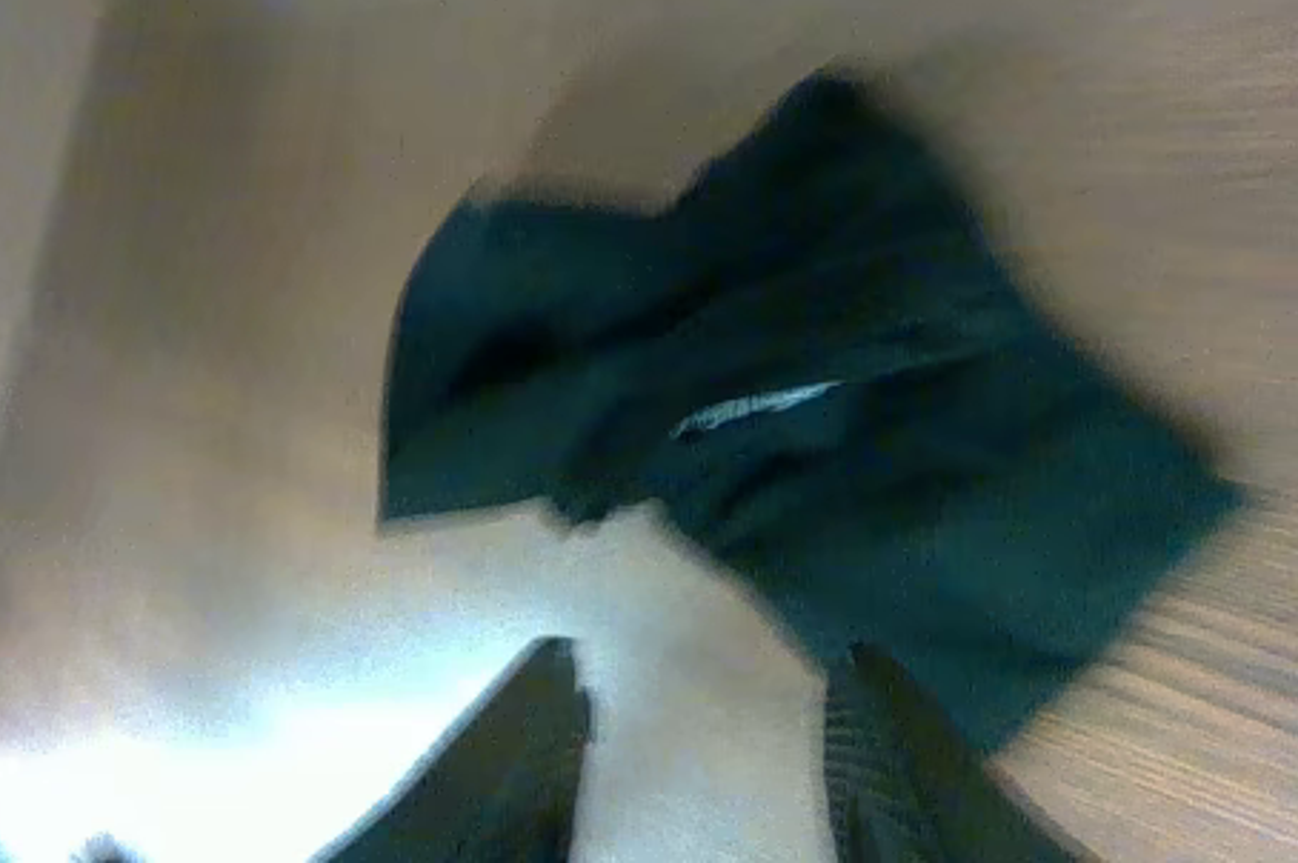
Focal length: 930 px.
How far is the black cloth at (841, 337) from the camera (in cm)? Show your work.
Actual size ≈ 18.7 cm
Edges: (750, 580), (918, 137)
Size in the image = √((918 − 750)² + (580 − 137)²) = 474 px
Depth = focal length × actual size ÷ size in the image = 930 × 18.7 ÷ 474 = 36.7 cm
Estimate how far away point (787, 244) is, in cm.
37.1
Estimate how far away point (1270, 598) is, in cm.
27.6
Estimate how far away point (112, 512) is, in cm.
68.7
